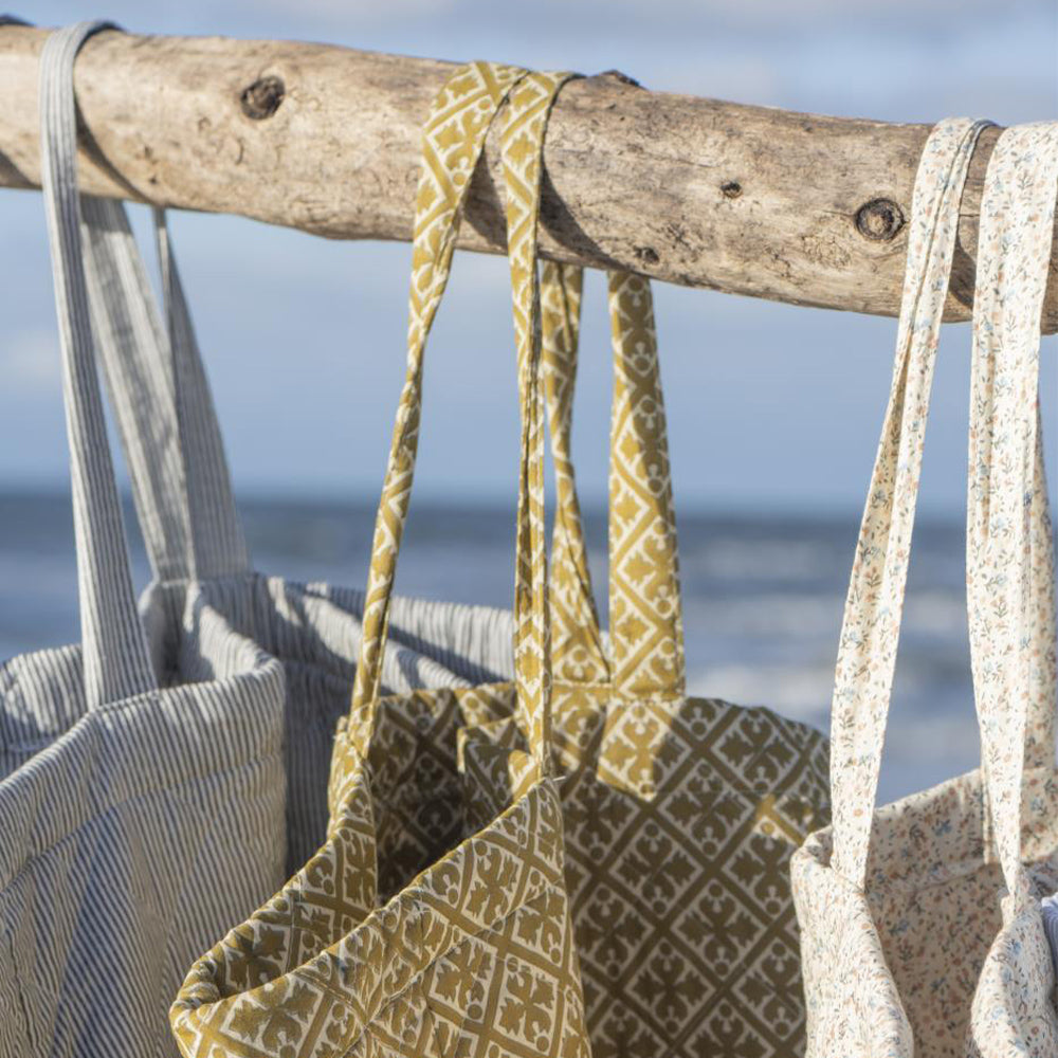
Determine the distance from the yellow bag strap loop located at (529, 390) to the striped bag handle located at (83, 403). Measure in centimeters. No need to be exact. The distance is about 20 cm.
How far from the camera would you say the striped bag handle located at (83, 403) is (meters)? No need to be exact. Close to 0.88 m.
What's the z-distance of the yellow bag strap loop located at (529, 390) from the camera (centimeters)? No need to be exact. It's 81 cm away.
